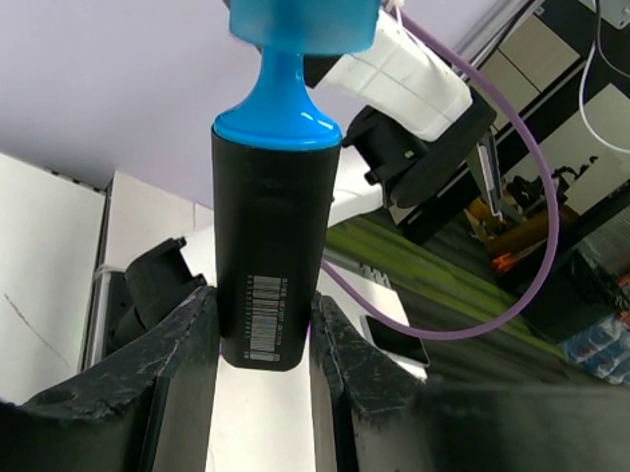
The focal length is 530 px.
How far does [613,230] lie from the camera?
402.7 cm

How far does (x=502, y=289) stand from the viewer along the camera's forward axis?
4.218 meters

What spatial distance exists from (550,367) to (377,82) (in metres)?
3.900

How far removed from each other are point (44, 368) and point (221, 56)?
1.377 feet

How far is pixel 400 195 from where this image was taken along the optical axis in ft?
1.600

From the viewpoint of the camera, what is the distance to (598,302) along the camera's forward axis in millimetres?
3850

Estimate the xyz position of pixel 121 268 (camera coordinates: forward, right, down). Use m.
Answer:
(0.635, -0.240, 0.040)

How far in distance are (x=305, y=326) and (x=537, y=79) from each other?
11.204ft

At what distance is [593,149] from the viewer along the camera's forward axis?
12.805 feet

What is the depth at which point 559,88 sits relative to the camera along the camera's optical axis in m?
3.103

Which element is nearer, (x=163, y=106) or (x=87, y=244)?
(x=87, y=244)

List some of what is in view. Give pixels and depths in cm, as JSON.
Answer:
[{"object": "blue collar", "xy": [277, 118], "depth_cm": 10.6}]

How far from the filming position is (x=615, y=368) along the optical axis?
4092 millimetres

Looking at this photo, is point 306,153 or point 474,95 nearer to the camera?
point 306,153

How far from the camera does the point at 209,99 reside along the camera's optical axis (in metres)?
0.700

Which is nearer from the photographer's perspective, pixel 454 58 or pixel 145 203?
pixel 454 58

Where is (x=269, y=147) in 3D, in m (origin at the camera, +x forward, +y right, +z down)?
(0.106, -0.009, -0.018)

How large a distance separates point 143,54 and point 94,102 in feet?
0.312
